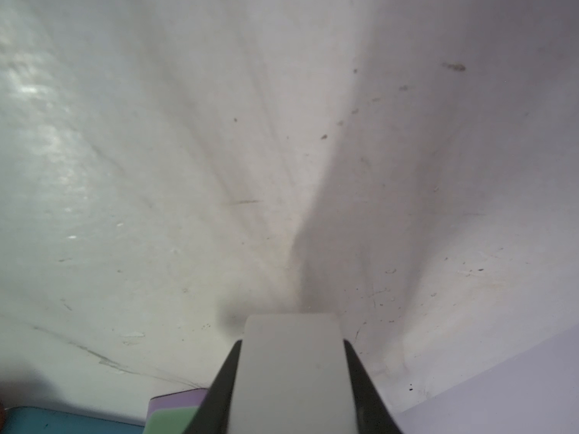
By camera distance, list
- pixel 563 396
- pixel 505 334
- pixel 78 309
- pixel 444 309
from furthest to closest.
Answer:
pixel 563 396 > pixel 505 334 > pixel 444 309 > pixel 78 309

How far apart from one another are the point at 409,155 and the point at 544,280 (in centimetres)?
17.9

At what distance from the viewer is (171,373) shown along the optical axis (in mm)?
190

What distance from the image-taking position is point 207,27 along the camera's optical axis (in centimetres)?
5.3

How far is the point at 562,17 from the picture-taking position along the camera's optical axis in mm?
62

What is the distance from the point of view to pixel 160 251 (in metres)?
0.10

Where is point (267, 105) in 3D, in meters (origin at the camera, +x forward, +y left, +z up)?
(0.066, 0.006, 0.027)

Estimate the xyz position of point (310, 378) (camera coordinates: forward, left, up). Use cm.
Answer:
(7.9, -0.6, -4.5)

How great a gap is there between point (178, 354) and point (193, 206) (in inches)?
4.87

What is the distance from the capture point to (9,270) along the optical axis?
0.09 m

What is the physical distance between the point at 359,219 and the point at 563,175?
0.09 m

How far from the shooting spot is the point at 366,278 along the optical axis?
0.14m

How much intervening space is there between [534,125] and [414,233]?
0.179 ft

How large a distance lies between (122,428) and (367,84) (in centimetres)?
34.1

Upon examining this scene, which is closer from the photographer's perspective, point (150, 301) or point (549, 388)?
point (150, 301)

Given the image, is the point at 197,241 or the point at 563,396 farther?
the point at 563,396

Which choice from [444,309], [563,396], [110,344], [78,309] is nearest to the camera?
[78,309]

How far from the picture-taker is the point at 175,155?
0.238 feet

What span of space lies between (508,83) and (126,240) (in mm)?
130

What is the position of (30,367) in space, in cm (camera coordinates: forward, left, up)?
(14.9, 14.4, -7.8)

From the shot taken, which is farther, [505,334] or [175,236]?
[505,334]

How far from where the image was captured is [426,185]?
96mm

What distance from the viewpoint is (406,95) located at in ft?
0.23
